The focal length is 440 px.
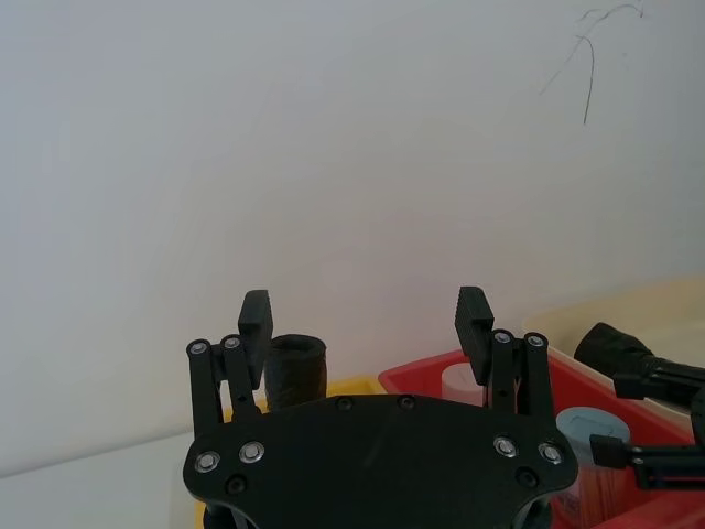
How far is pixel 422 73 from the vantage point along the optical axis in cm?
47.4

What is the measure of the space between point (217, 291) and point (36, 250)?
173 millimetres

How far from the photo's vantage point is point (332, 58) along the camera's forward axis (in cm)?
44.4

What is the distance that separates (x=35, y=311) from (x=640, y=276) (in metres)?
0.77

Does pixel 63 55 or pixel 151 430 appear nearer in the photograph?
pixel 63 55

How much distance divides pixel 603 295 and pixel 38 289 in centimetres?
69.6

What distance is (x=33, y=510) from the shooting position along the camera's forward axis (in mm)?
389

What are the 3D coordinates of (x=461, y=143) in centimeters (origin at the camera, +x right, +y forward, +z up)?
(12.5, 50.6, 13.3)

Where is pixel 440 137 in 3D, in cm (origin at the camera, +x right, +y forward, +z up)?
(9.9, 49.8, 13.8)

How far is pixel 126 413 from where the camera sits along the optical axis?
1.526 feet

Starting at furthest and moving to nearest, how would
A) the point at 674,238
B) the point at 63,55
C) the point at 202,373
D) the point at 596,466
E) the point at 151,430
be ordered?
the point at 674,238, the point at 151,430, the point at 63,55, the point at 596,466, the point at 202,373

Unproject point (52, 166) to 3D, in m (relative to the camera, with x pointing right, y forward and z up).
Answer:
(-0.282, 0.402, 0.085)

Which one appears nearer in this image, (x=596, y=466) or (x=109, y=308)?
(x=596, y=466)

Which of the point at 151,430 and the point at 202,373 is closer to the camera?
the point at 202,373

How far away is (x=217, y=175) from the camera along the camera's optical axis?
0.44 meters

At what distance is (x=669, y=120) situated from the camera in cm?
58.7

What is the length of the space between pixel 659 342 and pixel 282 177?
1.720ft

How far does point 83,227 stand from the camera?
1.387ft

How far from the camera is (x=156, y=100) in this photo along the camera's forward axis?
0.41m

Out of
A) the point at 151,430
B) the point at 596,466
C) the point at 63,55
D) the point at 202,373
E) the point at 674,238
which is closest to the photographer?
the point at 202,373

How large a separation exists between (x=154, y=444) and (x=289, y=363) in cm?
27.9

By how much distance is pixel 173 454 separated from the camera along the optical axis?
0.45 meters

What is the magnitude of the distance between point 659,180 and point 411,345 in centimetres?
42.2
